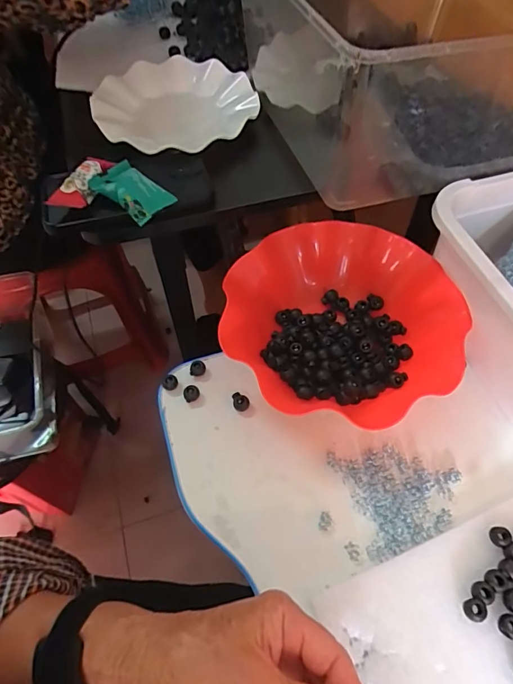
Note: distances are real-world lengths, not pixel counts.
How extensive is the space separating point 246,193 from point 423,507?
0.335 m

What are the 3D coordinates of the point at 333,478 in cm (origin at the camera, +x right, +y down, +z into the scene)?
(6.8, 12.2, 38.6)

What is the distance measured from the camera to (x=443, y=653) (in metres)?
0.309

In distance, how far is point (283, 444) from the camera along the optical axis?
15.98 inches

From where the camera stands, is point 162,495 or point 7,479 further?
point 162,495

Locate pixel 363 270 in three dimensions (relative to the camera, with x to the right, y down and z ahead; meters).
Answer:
(0.117, -0.079, 0.476)

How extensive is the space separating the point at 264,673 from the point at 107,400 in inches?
37.08

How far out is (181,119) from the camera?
542mm

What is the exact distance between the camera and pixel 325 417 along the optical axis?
41.8 cm

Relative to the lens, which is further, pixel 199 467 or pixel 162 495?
pixel 162 495

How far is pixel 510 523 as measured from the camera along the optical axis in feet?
1.158

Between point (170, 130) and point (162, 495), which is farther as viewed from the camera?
point (162, 495)

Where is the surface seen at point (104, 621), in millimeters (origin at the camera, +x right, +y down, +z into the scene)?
(-96, 176, 273)

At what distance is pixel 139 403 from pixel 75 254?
411 mm

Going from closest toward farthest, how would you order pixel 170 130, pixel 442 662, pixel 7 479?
pixel 442 662
pixel 170 130
pixel 7 479

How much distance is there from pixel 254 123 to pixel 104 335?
96.5 centimetres

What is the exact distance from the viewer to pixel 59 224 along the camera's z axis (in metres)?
0.406

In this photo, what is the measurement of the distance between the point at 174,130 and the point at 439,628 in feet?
1.923

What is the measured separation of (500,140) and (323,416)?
0.338 metres

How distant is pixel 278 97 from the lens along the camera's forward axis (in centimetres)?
55.7

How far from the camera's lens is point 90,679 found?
262 millimetres

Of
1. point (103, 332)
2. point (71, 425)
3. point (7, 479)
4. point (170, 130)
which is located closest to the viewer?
point (170, 130)

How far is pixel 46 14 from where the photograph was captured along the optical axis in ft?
1.554
